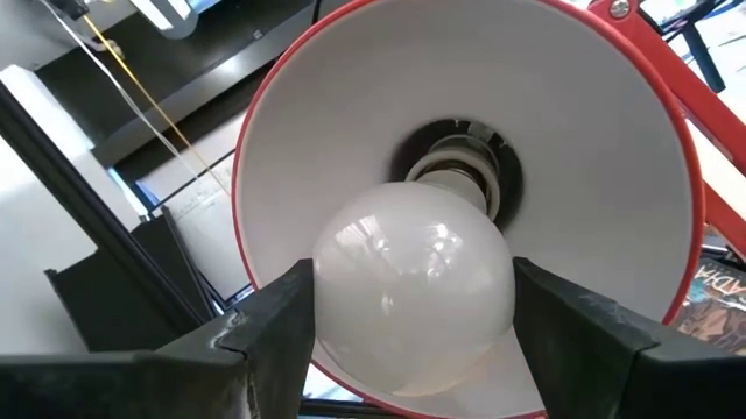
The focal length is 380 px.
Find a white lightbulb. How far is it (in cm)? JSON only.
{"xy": [412, 305], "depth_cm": 9.0}
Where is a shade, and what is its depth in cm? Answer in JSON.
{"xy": [349, 128], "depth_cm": 14.5}
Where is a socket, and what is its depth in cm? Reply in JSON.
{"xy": [463, 157], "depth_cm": 14.1}
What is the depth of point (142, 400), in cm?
3.8
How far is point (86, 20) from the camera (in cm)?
250.7
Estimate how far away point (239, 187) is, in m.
0.13
